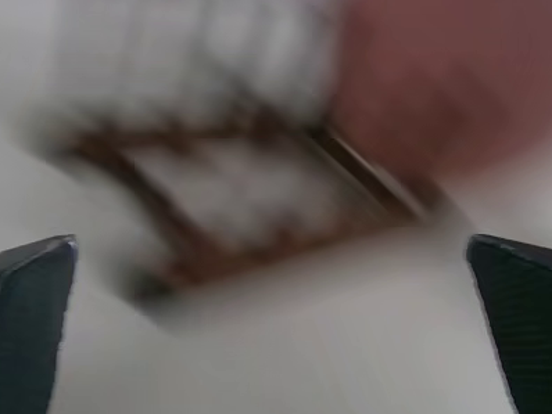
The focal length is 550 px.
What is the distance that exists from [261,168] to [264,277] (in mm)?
100

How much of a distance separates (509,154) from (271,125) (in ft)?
0.49

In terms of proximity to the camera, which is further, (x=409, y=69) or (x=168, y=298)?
(x=409, y=69)

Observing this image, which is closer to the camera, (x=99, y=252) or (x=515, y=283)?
(x=515, y=283)

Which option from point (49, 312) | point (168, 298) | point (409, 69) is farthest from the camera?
point (409, 69)

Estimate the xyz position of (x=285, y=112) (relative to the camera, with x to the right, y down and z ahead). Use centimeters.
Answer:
(0.6, -6.7, 39.5)

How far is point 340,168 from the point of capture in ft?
1.18

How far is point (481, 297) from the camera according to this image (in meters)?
0.10

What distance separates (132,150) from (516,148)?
0.20 m

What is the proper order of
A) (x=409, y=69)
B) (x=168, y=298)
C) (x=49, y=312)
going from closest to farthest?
(x=49, y=312)
(x=168, y=298)
(x=409, y=69)

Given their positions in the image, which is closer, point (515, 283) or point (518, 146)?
point (515, 283)

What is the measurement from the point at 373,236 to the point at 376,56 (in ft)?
0.37

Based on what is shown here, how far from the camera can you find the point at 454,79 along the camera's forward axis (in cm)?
30.3

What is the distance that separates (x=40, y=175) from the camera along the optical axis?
0.25m

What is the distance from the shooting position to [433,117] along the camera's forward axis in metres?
0.32

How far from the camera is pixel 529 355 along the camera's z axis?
86mm

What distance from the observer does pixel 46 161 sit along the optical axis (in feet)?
0.84

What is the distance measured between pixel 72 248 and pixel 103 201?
0.16 metres

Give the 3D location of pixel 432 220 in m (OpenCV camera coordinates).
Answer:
(0.095, 0.009, 0.347)

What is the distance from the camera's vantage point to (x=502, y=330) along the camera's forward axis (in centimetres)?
9.4

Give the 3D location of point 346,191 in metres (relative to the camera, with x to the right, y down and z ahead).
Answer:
(0.042, -0.009, 0.335)

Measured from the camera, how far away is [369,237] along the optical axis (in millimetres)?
298

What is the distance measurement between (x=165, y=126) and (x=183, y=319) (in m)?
0.14
